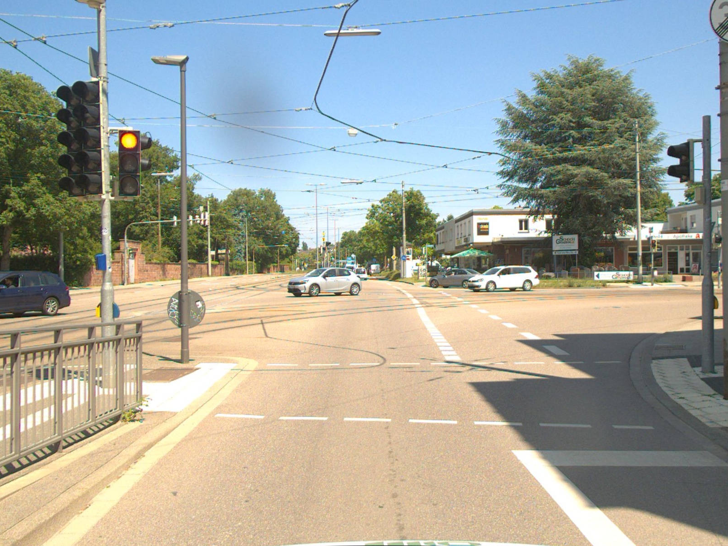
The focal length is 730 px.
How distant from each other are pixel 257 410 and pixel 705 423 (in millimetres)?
4647

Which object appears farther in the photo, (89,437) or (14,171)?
(14,171)

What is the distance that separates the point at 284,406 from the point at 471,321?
12784 millimetres

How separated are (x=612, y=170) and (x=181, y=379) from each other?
181 ft

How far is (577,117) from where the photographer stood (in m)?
60.6

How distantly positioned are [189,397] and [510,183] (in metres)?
60.8

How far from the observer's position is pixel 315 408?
8210 millimetres

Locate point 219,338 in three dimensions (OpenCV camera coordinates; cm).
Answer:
(-313, 135, 1605)

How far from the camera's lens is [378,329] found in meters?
18.0

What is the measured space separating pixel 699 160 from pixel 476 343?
18.8 feet

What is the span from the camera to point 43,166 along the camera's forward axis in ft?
180

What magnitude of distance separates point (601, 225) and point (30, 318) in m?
47.6

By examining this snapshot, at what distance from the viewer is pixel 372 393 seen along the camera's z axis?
9.16 metres

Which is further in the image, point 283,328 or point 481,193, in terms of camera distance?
point 481,193

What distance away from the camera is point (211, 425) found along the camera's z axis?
731 centimetres

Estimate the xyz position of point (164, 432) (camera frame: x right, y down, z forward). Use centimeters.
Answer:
(-179, 136, 666)

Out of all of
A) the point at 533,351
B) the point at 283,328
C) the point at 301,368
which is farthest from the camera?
the point at 283,328

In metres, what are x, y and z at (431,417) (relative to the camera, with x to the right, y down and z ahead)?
(0.70, 1.42, 7.56)

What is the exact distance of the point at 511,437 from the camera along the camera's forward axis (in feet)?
22.5

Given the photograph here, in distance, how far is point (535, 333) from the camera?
16.5m

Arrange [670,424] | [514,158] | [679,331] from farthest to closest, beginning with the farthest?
[514,158]
[679,331]
[670,424]

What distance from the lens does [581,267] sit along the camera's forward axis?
206ft

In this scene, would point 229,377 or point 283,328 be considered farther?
point 283,328
